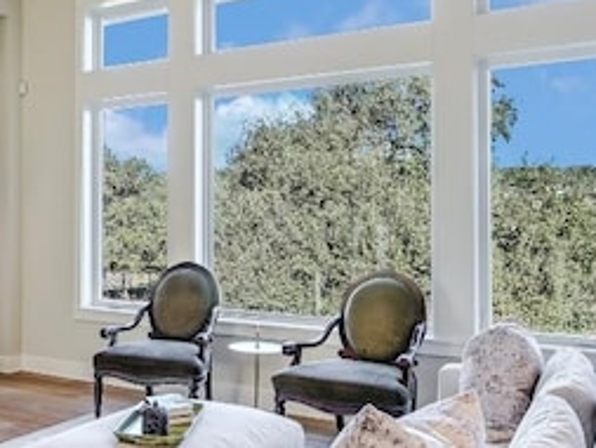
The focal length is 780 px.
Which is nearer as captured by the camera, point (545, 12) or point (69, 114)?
point (545, 12)

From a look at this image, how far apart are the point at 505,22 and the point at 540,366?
222 cm

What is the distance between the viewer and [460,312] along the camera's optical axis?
4.92 metres

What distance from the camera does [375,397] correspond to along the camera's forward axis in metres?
4.00

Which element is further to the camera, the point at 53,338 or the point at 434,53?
the point at 53,338

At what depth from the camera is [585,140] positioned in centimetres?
481

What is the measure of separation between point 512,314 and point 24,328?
150 inches

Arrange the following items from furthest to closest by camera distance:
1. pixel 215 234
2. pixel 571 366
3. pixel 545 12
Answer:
pixel 215 234 → pixel 545 12 → pixel 571 366

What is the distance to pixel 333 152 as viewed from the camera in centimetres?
541

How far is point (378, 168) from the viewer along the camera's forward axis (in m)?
5.28

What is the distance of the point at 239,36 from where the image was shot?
5.66m

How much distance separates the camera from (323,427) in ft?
16.5

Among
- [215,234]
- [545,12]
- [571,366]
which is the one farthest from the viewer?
[215,234]

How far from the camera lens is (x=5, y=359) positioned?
631cm

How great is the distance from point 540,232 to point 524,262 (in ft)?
0.65

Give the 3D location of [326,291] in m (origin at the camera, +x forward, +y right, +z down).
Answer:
(5.42, 0.16, 0.45)

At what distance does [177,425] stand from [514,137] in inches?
116

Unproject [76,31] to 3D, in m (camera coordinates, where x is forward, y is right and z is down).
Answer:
(6.11, -1.80, -1.57)

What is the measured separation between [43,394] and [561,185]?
3.69m

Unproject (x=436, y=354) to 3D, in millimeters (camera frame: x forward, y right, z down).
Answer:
(4927, 783, 776)

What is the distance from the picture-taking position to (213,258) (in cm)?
576

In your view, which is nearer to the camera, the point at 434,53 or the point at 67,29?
the point at 434,53

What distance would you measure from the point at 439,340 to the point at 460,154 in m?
1.11
